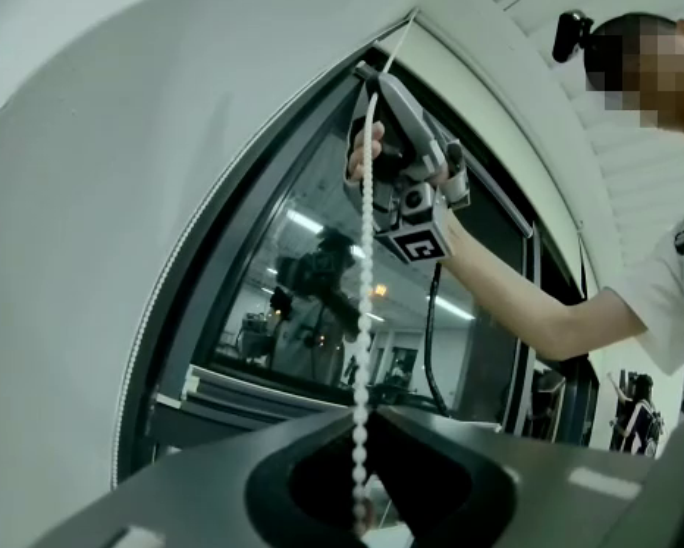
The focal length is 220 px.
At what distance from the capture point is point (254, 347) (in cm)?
27.5

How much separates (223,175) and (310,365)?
279mm

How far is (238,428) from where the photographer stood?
0.220 metres

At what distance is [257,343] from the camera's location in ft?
0.910

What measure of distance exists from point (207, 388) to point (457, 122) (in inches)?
32.72

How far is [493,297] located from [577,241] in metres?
1.512

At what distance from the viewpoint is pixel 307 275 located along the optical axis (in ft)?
1.073

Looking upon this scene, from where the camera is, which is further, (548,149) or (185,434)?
(548,149)

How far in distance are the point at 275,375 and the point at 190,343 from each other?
4.51 inches

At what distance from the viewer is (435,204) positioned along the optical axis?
192 millimetres

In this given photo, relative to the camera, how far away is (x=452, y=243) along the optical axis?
0.858ft

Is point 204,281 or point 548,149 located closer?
point 204,281

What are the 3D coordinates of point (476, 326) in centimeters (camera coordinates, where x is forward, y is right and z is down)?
(47.9, 33.4, 12.9)

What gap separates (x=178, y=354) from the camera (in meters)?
0.206

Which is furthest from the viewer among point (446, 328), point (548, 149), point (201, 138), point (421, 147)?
point (548, 149)

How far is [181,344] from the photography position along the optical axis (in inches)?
8.25

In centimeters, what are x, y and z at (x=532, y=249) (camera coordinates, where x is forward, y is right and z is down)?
(62.5, 67.3, -10.9)

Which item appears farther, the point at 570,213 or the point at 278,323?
the point at 570,213

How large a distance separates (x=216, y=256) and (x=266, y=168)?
0.468 ft

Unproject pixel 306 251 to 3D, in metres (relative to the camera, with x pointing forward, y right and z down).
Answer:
(0.334, -0.054, -0.033)

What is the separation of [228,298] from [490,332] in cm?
60.1

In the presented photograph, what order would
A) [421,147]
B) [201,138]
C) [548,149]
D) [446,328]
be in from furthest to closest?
[548,149], [446,328], [201,138], [421,147]

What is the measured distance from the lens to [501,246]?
0.583 m
